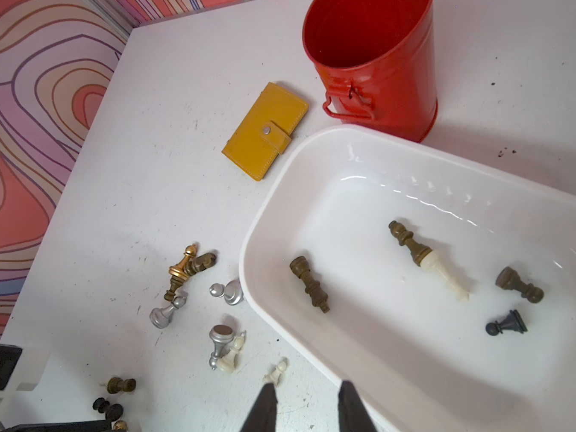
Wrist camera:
Would you need to slide right to line up with the single storage box seen at (423,377)? True or false? True.
Robot, how far forward along the gripper's axis is the single storage box seen at (423,377) from your fingertips? Report lengths in mm. A rough figure will do. Still 95 mm.
